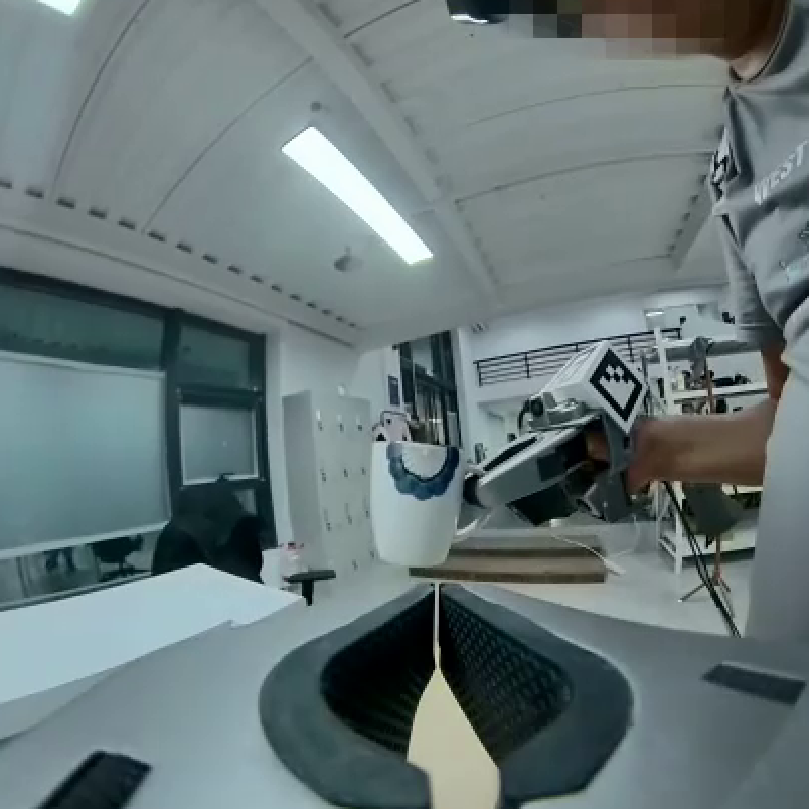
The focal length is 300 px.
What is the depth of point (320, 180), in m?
1.180
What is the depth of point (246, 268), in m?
2.231
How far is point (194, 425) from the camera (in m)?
2.235
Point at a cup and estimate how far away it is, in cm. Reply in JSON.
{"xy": [417, 504], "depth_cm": 21.3}
